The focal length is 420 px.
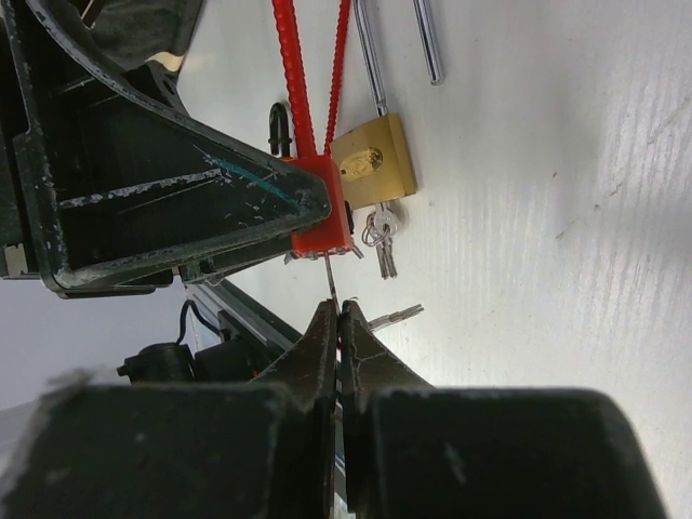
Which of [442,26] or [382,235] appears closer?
[442,26]

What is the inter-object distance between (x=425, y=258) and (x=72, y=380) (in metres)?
0.72

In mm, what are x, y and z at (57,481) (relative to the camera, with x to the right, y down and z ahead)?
(-21, 16, 30)

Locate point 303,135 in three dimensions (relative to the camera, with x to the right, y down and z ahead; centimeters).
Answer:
(-1.4, -4.0, 13.6)

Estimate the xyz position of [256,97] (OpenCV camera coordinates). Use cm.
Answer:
(-7.7, -14.0, 36.2)

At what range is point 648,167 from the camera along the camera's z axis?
14.1 centimetres

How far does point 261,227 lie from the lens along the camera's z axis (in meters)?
0.13

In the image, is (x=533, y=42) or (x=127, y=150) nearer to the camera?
(x=127, y=150)

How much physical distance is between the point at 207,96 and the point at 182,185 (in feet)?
1.24

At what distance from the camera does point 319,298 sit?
363mm

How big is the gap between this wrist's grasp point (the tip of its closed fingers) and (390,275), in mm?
121

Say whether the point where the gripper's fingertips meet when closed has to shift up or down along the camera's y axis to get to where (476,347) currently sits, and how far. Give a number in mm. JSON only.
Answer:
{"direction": "down", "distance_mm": 30}

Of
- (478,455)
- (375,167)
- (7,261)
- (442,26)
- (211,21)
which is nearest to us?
(478,455)

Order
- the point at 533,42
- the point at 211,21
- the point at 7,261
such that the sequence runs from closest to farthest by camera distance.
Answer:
1. the point at 7,261
2. the point at 533,42
3. the point at 211,21

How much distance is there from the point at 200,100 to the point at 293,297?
25.8 cm

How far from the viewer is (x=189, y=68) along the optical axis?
1.577 feet

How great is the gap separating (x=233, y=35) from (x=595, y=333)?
365mm

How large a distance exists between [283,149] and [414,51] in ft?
0.48

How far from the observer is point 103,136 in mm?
136

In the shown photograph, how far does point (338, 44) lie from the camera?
0.821ft

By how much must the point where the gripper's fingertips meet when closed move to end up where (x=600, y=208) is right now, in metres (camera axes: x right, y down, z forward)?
(0.097, -0.037, 0.007)

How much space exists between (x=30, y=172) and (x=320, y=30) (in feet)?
0.67

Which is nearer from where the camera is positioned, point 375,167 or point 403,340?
point 375,167

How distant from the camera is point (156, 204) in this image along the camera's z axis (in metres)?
0.13

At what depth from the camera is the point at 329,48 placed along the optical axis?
10.41 inches

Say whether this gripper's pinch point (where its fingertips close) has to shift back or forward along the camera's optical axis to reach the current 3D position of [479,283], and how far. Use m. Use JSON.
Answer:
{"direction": "forward", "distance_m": 0.064}

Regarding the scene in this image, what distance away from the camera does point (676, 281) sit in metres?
0.14
